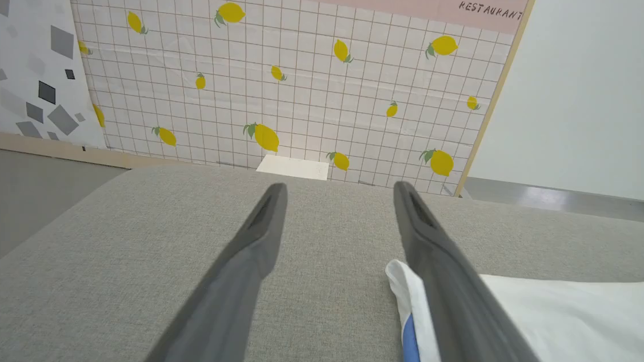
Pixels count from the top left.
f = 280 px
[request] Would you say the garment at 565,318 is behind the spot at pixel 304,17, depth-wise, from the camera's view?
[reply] No
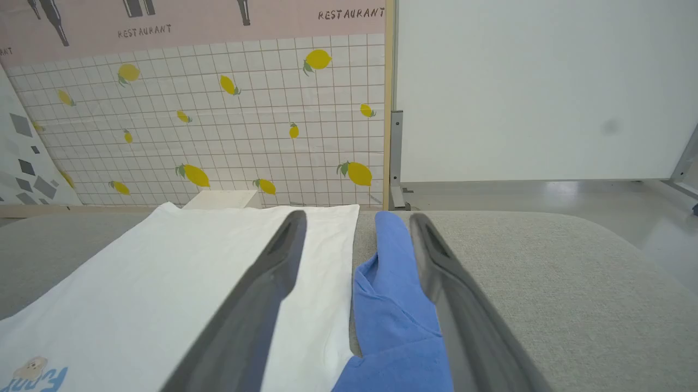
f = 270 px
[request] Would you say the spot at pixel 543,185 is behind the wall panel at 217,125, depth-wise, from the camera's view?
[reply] Yes
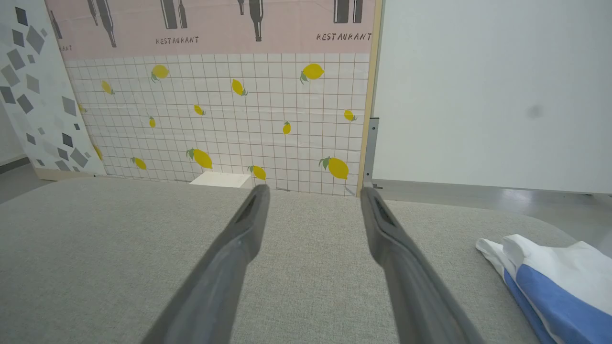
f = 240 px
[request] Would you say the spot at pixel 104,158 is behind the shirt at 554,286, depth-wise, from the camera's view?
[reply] Yes
